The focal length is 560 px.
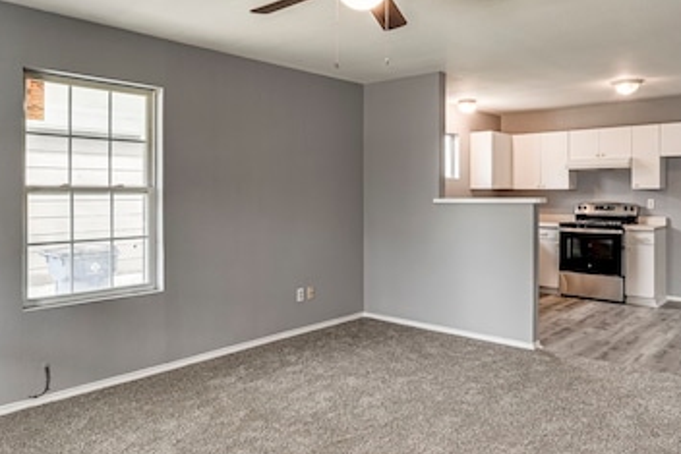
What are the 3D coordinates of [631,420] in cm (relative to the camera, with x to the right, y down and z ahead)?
(166, 109, 315)

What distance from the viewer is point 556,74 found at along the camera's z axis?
5.03 m

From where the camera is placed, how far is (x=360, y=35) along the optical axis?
390cm

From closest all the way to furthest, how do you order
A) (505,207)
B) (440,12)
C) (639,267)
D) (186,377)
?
(440,12), (186,377), (505,207), (639,267)

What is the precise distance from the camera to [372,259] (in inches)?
225

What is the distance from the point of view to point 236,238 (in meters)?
4.64

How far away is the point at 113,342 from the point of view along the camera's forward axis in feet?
12.9

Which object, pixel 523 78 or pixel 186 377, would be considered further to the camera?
pixel 523 78

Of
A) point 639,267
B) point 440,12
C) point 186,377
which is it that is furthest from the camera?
point 639,267

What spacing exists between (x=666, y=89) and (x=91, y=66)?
18.1 feet

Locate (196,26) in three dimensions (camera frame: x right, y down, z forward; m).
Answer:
(-0.97, -1.37, 3.75)

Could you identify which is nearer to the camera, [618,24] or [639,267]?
[618,24]

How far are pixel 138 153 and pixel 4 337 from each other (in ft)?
4.72

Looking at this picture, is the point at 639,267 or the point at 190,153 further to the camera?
the point at 639,267

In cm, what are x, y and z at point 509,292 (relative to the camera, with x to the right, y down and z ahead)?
(146, 55, 474)

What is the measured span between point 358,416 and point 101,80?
2757 millimetres

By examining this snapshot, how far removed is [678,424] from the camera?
3.08 m

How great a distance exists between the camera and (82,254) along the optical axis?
3.84m

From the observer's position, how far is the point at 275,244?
16.2 ft

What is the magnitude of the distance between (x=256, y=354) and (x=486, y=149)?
4004 millimetres

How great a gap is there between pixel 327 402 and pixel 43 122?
2.52 metres

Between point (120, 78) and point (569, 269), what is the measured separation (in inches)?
208

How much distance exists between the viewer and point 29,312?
3.55m
